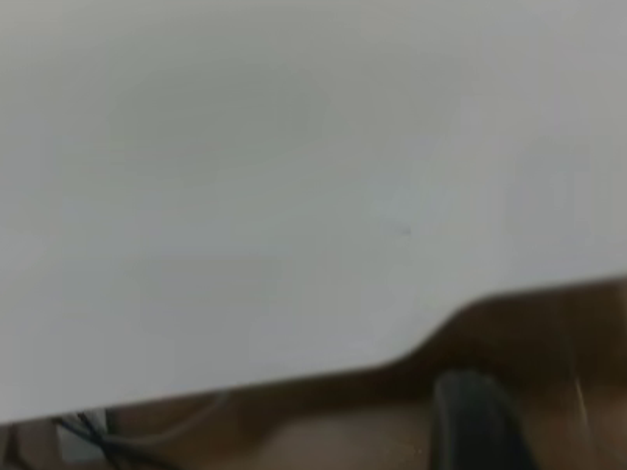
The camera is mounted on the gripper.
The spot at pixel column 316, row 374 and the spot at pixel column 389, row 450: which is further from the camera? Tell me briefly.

The spot at pixel column 389, row 450 is further.

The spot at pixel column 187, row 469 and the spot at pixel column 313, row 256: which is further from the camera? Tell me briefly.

The spot at pixel column 187, row 469 is further.

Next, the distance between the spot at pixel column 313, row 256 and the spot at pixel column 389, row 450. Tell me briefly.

Roughly 71.7 centimeters in a straight line.

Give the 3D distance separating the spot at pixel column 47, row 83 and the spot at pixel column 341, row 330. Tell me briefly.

My estimate is 19.1 centimeters.

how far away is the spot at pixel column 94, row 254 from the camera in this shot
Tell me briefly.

I'd estimate 45.4 centimeters.

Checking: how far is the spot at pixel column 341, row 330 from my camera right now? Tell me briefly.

Around 45.2 centimeters.

